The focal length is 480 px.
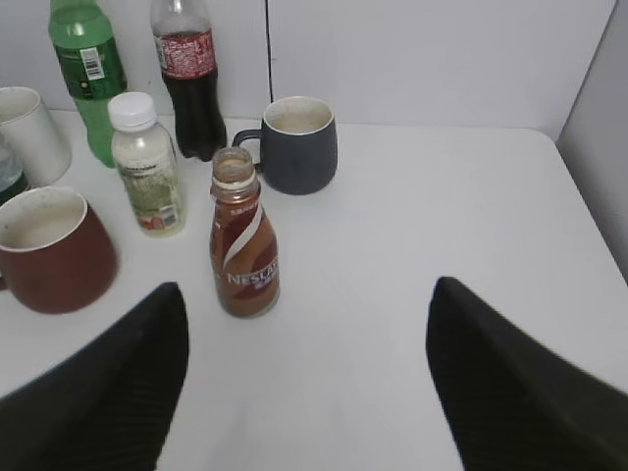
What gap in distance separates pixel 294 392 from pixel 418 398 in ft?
0.312

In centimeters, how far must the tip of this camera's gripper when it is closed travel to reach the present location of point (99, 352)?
5.2

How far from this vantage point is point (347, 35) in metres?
0.556

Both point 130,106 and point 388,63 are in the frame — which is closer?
point 130,106

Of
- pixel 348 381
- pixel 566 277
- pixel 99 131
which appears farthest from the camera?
pixel 99 131

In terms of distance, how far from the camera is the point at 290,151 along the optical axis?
48.4 centimetres

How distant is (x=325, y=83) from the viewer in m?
0.600

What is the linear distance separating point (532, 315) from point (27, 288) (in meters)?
0.421

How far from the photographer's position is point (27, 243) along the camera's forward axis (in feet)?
1.359

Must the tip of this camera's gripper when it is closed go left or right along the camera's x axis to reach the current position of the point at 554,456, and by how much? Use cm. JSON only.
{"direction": "right", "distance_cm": 3.4}

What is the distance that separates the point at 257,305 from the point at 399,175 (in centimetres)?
24.0

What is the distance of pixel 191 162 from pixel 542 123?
0.438 meters

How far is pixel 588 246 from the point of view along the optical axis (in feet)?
1.557

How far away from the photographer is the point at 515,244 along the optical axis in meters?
0.477

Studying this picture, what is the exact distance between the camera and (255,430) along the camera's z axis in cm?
35.5

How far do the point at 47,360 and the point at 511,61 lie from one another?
56.0 cm

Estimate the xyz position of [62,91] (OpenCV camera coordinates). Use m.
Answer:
(-0.332, -0.165, 0.635)

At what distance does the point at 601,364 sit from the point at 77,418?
426 mm

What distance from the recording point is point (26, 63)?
0.610 m

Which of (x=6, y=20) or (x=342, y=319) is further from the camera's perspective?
(x=6, y=20)

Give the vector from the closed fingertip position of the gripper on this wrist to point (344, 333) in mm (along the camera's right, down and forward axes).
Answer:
(26, 73, 288)

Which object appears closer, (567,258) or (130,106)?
(130,106)

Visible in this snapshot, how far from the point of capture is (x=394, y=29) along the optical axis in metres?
0.547

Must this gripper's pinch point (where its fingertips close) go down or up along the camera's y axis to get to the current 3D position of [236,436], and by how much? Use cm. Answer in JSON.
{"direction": "down", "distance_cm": 13.4}

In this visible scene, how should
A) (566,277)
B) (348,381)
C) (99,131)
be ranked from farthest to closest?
1. (99,131)
2. (566,277)
3. (348,381)

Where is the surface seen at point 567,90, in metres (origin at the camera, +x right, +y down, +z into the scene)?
(0.301, -0.152, 0.581)

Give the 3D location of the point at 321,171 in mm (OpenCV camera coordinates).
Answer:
(6, -49, 511)
